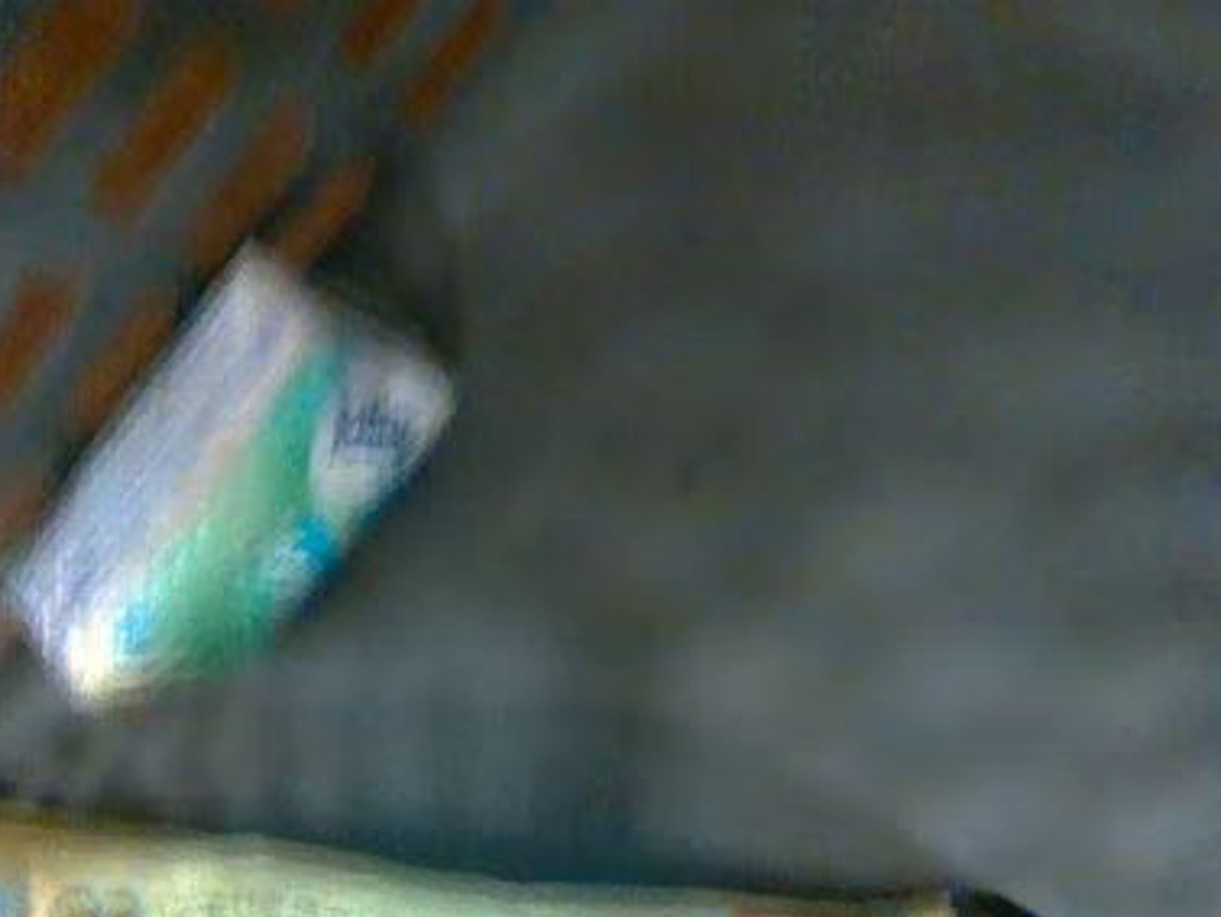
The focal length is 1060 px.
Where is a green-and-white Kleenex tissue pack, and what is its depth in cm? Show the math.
Pixel: (241, 471)
Edges: (75, 694), (359, 316)
Span in pixels = √((359 − 75)² + (694 − 316)²) = 473 px
True span ≈ 7.9 cm
Distance = focal length × true span ÷ span in pixels = 1060 × 7.9 ÷ 473 = 17.7 cm
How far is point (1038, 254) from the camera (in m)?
0.18
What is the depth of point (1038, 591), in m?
0.19
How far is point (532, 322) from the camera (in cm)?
20.4
